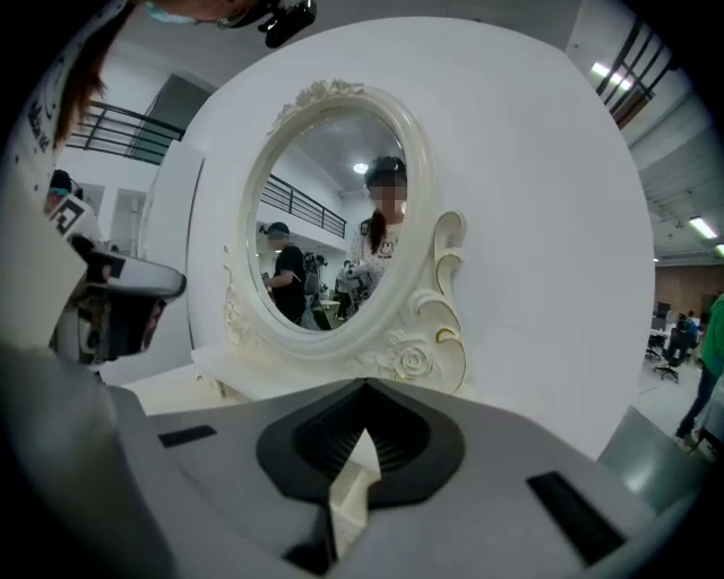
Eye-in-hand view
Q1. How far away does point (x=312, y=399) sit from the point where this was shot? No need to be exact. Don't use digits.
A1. eight centimetres

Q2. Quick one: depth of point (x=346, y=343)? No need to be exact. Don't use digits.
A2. twenty-nine centimetres

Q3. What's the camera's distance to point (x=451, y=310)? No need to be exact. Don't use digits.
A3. twenty-four centimetres

